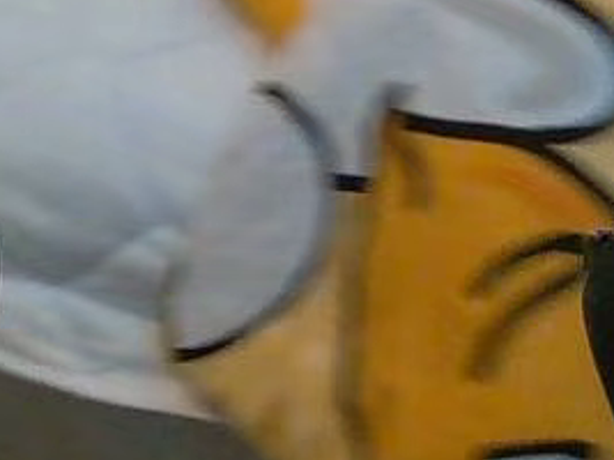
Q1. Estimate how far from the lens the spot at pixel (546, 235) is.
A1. 0.276 m

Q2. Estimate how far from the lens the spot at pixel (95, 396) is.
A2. 0.441 m

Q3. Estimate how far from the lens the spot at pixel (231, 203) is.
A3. 0.382 m

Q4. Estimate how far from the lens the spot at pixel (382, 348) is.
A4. 0.302 m

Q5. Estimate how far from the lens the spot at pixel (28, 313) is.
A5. 0.470 m

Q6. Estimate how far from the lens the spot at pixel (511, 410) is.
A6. 0.268 m

